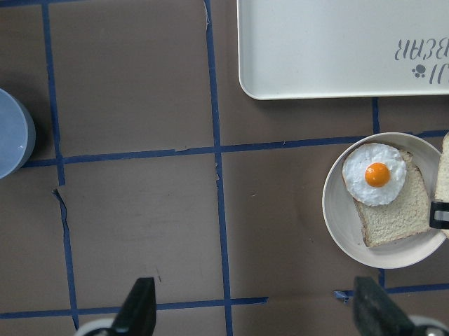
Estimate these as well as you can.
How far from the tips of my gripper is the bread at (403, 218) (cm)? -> 39.9
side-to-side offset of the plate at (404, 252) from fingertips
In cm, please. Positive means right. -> 25.0
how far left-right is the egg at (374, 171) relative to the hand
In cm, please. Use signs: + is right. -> 19.2
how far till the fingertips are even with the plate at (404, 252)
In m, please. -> 0.315
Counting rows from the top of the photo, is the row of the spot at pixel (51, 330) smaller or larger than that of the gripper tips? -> larger
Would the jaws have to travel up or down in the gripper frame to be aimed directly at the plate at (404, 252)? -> down
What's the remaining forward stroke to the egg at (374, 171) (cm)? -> 29.9
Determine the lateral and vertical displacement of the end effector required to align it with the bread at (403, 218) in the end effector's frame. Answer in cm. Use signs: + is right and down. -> 24.3, 5.0
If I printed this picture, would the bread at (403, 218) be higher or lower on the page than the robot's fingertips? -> higher
